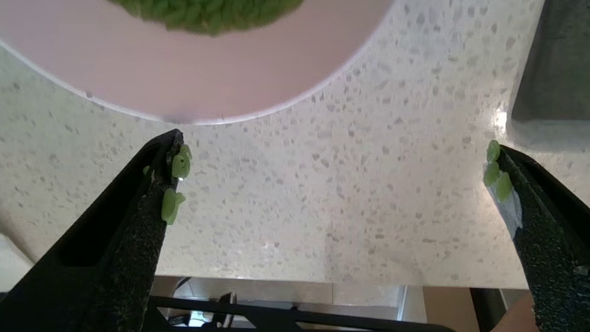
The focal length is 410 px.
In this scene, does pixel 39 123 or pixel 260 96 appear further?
pixel 39 123

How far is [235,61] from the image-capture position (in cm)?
14.1

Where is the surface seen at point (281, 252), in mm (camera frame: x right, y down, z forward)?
(-7, 46, 222)

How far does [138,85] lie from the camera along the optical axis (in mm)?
137

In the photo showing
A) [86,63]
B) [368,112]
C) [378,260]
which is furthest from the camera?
[378,260]

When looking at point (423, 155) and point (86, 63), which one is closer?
point (86, 63)

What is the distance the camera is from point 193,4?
0.140 meters

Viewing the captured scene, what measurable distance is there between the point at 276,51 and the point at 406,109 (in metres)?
0.063

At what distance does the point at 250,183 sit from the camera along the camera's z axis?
0.197 m

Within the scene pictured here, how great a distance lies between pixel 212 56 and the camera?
5.62 inches

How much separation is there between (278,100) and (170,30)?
4.8cm

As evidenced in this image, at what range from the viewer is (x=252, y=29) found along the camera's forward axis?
0.468 ft

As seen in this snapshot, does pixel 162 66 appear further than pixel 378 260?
No

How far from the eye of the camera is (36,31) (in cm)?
12.7

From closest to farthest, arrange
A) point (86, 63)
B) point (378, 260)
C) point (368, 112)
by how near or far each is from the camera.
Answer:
point (86, 63) → point (368, 112) → point (378, 260)

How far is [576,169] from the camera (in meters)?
0.187

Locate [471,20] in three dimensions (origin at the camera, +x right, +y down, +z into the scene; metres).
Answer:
(0.062, -0.051, 0.146)

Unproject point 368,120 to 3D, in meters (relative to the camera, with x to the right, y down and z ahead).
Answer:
(0.031, -0.019, 0.174)

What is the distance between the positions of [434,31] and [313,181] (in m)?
0.083

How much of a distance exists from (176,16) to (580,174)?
186 mm

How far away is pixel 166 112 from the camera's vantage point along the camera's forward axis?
135 millimetres

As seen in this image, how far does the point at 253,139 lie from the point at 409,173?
72 mm

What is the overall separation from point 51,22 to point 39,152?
0.085m
